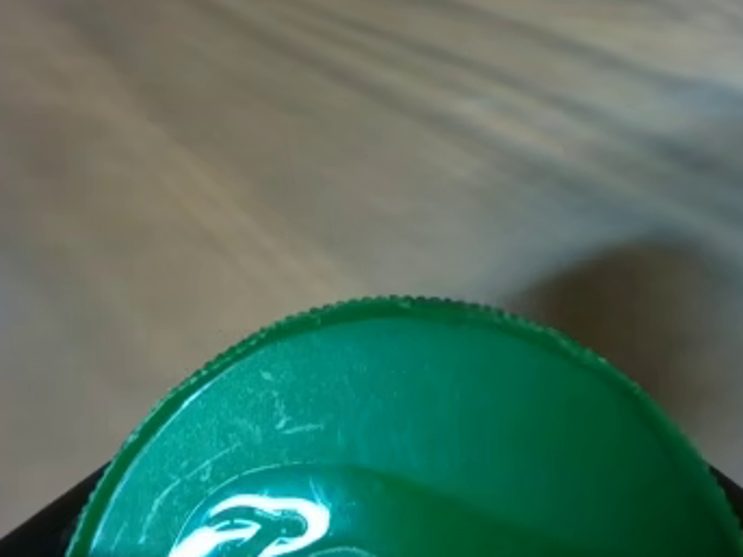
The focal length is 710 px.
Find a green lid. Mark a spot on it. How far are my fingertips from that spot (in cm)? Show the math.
Where the fingertips would meet: pixel (417, 489), depth ≈ 9.5 cm
Green lid: pixel (408, 462), depth ≈ 6.3 cm
Ahead = object depth − fingertip depth = 6.3 − 9.5 = -3.2 cm
Right of the fingertips ≈ -0.1 cm
Down from the fingertips ≈ -1.4 cm
Distance = √(ahead² + right² + down²) = √((-3.2)² + (-0.1)² + (-1.4)²) = 3.5 cm
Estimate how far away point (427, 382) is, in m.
0.064
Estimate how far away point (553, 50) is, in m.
0.193
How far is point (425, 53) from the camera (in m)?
0.209
